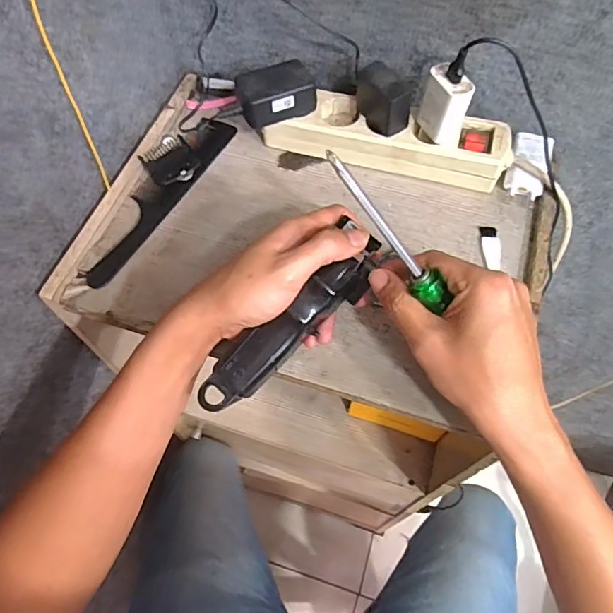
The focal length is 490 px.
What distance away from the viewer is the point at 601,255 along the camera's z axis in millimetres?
588

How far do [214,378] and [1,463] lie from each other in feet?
0.76

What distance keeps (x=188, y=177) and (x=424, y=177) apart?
0.23 meters

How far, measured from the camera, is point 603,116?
44.5cm

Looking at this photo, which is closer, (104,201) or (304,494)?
(104,201)

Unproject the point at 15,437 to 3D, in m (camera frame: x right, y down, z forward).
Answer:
(-0.265, 0.120, 0.451)

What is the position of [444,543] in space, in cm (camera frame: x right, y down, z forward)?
(18.8, 32.3, 67.3)

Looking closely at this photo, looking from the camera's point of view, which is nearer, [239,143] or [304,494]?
[239,143]

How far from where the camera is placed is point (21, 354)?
42.7 centimetres

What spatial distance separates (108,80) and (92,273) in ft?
0.56

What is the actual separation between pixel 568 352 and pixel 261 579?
56.8 centimetres

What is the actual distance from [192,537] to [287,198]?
458mm

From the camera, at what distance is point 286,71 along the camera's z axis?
0.45 metres

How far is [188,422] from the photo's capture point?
82.1cm

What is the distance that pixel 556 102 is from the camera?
0.45 metres

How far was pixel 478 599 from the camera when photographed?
0.62 metres

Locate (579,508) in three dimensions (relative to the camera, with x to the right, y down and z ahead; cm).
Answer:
(15.8, 11.7, 28.6)

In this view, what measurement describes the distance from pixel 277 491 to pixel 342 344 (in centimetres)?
84.8

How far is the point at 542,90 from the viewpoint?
44.2cm

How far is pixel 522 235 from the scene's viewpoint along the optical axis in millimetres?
444

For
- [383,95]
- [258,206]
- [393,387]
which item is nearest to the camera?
[393,387]

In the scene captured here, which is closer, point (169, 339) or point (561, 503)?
point (561, 503)

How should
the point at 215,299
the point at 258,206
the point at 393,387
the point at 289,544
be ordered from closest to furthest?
the point at 215,299
the point at 393,387
the point at 258,206
the point at 289,544
